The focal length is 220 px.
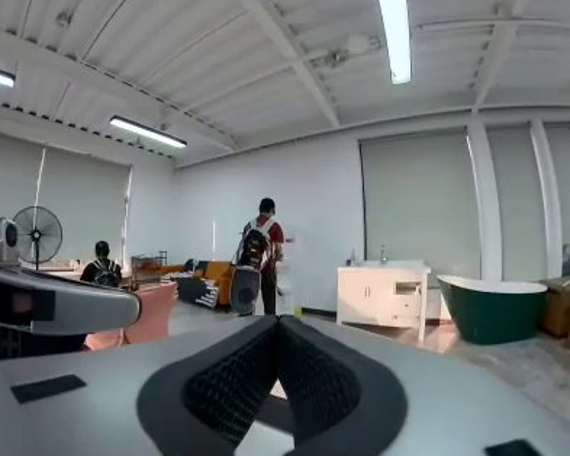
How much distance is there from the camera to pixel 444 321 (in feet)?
7.59

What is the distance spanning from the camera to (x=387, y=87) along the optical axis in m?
2.22

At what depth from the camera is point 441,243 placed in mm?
2492

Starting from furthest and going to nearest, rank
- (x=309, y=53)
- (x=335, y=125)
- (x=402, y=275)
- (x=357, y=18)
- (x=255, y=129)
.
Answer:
(x=255, y=129), (x=335, y=125), (x=402, y=275), (x=309, y=53), (x=357, y=18)

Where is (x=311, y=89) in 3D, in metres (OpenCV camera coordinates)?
(0.285, -1.461, 2.050)

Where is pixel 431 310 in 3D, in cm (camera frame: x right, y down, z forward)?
(182.3, 105.2, 240.8)

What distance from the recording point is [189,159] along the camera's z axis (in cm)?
444.2

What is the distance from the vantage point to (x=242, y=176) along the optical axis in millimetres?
3875

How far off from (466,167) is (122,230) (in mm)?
5964

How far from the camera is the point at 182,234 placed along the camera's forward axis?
4.53 meters

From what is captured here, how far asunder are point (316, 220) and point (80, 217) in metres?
4.19

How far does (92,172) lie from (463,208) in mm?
6028

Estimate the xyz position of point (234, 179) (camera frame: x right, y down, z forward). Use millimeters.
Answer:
(-952, -906, 3968)

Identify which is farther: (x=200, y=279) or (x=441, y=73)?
(x=200, y=279)

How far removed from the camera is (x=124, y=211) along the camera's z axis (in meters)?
3.88

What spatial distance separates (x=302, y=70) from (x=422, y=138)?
1962 millimetres

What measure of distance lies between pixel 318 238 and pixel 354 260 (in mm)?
627

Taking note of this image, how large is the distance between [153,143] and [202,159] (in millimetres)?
1049

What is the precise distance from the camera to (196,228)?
14.182ft

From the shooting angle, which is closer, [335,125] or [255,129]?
[335,125]

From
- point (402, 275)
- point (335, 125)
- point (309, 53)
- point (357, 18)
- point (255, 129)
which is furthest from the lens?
point (255, 129)

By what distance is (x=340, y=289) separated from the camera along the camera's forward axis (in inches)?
98.03

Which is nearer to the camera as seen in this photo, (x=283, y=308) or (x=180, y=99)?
(x=180, y=99)
